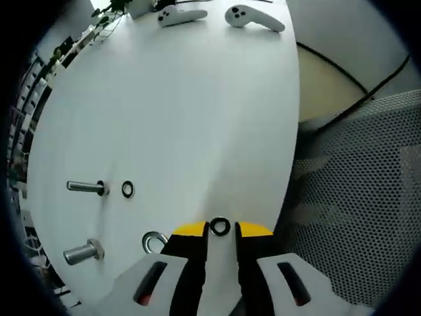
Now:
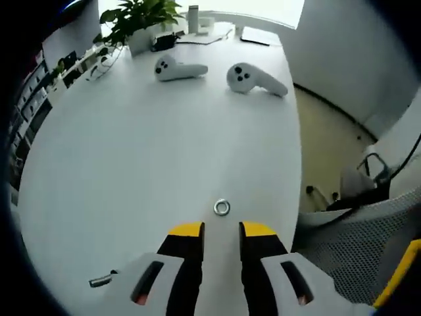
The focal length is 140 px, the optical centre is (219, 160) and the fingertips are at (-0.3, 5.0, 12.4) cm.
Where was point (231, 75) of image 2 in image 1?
[228, 14]
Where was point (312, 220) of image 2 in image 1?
[310, 125]
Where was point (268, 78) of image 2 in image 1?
[264, 15]
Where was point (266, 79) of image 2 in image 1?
[262, 16]
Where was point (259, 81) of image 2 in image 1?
[255, 18]
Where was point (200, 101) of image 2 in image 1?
[200, 40]
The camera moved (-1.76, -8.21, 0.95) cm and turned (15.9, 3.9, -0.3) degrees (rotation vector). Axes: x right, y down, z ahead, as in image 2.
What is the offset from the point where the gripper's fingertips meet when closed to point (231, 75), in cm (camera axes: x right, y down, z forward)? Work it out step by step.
Match in image 1: (228, 14)
Lens distortion: too large to triangulate
Depth ≈ 24.3 cm
Right of the camera ≈ 2.4 cm
Down from the camera ≈ -17.2 cm
From the fingertips = (right, down, depth) - fingertips = (2.4, -17.2, 24.3) - (-0.3, 5.0, 12.4) = (2.7, -22.2, 11.9) cm
Is that point where the fingertips would close? no
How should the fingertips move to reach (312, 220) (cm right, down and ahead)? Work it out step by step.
Match in image 1: (310, 125)
Lens distortion: too large to triangulate
Depth ≈ 14.2 cm
Right of the camera ≈ 12.4 cm
Down from the camera ≈ 7.9 cm
From the fingertips = (right, down, depth) - fingertips = (12.4, 7.9, 14.2) - (-0.3, 5.0, 12.4) = (12.7, 2.9, 1.8) cm
Is that point where the fingertips would close? no
